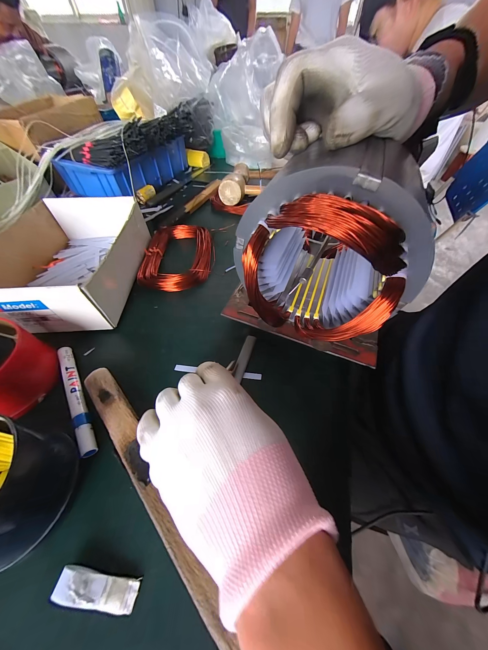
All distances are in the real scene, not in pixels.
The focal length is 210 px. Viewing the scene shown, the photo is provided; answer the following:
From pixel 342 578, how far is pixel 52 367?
1.116 ft

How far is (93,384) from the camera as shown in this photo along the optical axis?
9.46 inches

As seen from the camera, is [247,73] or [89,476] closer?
[89,476]

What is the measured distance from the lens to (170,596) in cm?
16.1

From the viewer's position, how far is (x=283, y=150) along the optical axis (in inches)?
6.48

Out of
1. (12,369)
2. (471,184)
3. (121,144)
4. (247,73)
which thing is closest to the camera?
(12,369)

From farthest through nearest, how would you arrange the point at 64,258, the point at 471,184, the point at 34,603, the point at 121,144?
the point at 471,184
the point at 121,144
the point at 64,258
the point at 34,603

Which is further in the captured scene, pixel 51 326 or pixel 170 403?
pixel 51 326

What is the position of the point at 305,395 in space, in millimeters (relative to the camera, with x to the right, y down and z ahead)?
(114, 132, 398)

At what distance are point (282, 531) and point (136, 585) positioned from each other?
0.514 feet

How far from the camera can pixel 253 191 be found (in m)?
0.51

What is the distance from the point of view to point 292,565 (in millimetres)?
98

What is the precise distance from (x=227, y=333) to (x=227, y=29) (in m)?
2.62

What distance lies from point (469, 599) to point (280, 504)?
494 millimetres

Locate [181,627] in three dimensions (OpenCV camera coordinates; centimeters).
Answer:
(-4.4, 21.3, 15.1)

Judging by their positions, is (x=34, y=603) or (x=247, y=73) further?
(x=247, y=73)

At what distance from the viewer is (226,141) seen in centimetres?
63.9

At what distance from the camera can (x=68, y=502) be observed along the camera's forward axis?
190 millimetres

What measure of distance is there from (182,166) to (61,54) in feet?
5.07

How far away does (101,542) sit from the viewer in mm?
179

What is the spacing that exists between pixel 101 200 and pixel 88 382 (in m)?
0.33

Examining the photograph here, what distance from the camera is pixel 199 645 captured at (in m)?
0.15

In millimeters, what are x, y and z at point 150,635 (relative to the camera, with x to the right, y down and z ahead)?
(-65, 216, 149)
